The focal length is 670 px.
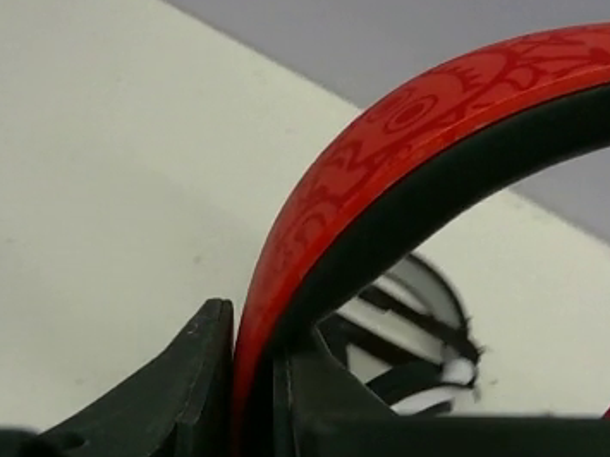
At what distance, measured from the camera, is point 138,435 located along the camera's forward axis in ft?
0.247

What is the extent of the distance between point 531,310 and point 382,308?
181 millimetres

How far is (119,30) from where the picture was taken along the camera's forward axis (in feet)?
2.094

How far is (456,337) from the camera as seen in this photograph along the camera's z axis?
49.7cm

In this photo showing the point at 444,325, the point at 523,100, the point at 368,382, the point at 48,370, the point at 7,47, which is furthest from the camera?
the point at 7,47

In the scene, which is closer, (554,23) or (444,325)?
(444,325)

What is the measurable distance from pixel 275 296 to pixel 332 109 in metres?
0.573

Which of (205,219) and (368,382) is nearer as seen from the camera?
(368,382)

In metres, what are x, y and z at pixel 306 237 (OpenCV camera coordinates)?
(0.000, 0.001, 0.104)

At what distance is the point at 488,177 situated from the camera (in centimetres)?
9.9

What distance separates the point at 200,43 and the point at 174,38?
1.00 inches

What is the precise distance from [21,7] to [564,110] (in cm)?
63.5

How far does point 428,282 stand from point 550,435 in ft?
1.701

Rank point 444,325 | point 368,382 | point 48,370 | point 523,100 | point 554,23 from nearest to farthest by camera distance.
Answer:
point 523,100 → point 368,382 → point 48,370 → point 444,325 → point 554,23

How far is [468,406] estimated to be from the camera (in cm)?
53.1

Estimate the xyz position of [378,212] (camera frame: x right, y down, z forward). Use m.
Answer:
(0.011, -0.002, 0.099)

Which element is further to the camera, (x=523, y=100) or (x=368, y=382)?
(x=368, y=382)

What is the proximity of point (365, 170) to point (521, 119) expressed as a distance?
23 mm

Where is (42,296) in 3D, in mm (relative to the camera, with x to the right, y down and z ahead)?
(-191, 49, 480)

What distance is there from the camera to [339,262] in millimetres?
103

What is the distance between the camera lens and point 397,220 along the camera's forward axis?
3.98 inches

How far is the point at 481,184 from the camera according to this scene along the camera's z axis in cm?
10.0

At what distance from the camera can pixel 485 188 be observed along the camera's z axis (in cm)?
10.0
